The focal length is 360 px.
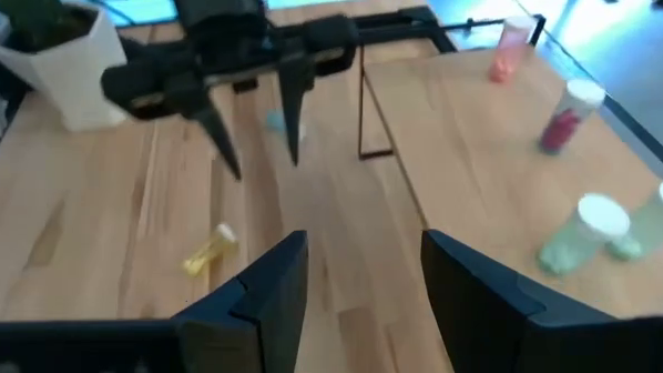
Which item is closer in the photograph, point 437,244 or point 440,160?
point 437,244

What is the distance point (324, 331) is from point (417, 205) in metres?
0.171

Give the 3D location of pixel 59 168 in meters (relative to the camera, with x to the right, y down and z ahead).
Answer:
(-0.380, -0.025, 0.503)

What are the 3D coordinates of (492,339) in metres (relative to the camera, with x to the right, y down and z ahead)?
(0.030, 0.029, 0.067)

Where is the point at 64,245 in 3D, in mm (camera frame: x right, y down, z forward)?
(-317, 71, 430)

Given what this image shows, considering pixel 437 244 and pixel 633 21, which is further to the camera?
pixel 633 21

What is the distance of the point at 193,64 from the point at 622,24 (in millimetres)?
2820

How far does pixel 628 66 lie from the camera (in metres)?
1.914

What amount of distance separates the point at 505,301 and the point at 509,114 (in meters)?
0.312

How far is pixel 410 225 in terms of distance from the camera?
16.91 inches

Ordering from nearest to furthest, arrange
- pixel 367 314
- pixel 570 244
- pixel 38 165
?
pixel 570 244, pixel 367 314, pixel 38 165

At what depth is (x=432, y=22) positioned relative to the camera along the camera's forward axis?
0.665 m

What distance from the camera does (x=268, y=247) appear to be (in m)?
0.421

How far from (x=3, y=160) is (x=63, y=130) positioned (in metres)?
0.083

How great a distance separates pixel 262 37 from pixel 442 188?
180mm

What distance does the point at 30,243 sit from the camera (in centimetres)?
43.3

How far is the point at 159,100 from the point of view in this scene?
0.882 feet

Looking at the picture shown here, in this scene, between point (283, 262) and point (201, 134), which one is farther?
point (201, 134)

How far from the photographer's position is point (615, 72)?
188.7 cm

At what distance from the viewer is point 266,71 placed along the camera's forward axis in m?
0.276

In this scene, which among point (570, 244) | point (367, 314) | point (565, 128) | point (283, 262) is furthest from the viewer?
point (367, 314)

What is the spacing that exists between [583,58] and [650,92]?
1.216 feet

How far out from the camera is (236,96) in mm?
585
